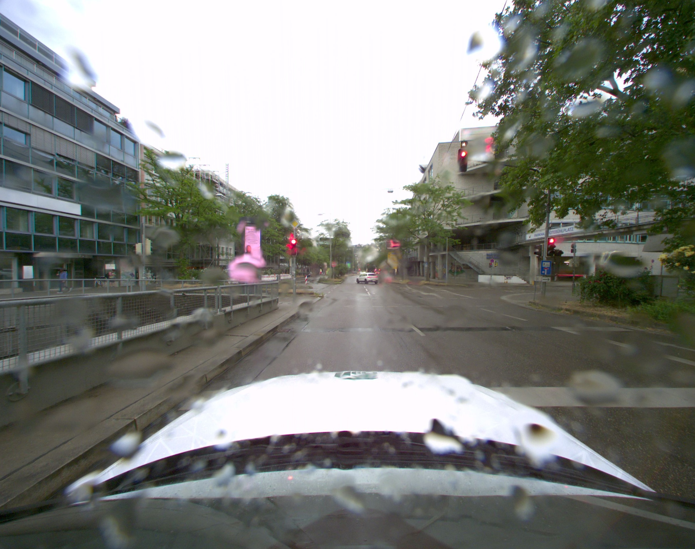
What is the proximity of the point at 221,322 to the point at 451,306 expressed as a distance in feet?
32.2

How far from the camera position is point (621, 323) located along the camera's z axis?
7.76 meters

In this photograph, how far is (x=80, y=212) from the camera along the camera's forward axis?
2208 cm

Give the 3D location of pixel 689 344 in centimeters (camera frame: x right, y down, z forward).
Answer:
(702, 147, 541)

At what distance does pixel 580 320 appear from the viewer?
8316 millimetres

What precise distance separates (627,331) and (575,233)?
69.0 ft

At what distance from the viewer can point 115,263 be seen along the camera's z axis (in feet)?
85.9

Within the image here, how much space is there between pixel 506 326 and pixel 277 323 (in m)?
6.47

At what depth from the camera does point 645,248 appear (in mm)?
20419

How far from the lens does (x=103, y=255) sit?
2435 cm

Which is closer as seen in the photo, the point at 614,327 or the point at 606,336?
the point at 606,336

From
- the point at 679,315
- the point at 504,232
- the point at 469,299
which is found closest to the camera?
the point at 679,315

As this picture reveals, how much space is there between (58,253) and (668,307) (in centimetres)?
3489

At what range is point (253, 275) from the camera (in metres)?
17.0

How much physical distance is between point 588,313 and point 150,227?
128 ft

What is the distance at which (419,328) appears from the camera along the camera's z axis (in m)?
7.18

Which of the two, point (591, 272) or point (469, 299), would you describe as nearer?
point (591, 272)

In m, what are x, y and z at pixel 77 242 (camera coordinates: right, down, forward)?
(-23.29, -2.55, 22.02)

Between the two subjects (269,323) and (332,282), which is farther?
(332,282)

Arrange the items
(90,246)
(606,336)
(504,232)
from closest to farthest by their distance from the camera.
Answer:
(606,336) < (90,246) < (504,232)

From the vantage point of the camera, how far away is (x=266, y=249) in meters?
50.9

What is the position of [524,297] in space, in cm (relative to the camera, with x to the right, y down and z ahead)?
(1061, 150, 1608)

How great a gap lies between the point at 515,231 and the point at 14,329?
45999mm
